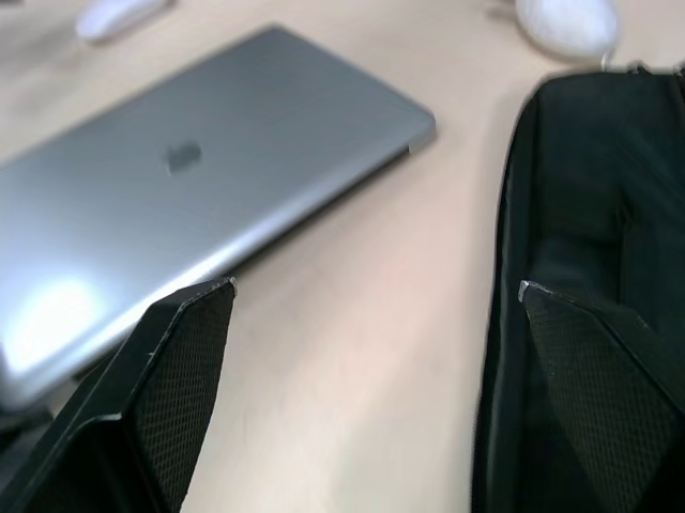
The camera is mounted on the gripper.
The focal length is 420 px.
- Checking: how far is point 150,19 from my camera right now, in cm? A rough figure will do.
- approximately 45 centimetres
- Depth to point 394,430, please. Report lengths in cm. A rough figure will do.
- approximately 19 centimetres
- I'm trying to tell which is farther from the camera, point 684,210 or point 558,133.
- point 558,133
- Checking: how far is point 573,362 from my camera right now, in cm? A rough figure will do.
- approximately 8 centimetres
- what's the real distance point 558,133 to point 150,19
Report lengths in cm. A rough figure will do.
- approximately 43 centimetres
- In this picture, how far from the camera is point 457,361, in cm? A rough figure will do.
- approximately 20 centimetres
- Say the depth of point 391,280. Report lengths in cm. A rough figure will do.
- approximately 23 centimetres
